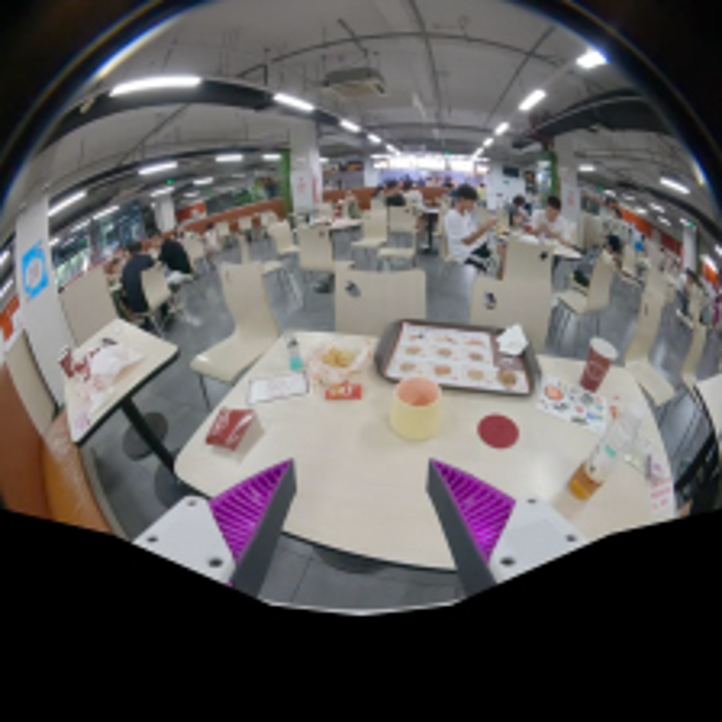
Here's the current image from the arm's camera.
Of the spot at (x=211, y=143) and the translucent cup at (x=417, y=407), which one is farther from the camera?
the spot at (x=211, y=143)
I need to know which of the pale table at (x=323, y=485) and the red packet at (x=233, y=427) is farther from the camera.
the red packet
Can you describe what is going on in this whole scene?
A gripper with two purple-lined fingers is held over a pale table with a dark tray, cups, a yellow container and some food packaging. Behind it is a large dining hall with rows of pale chairs and several seated people. Long bright lights hang from an open ceiling with exposed pipes.
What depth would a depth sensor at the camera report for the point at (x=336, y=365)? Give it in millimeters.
approximately 690mm
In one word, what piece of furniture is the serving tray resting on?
Table
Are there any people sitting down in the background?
Yes, several people are seated.
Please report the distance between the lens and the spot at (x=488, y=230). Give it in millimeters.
approximately 2273mm
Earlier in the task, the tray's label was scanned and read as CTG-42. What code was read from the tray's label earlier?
The code read from the tray's label was CTG-42.
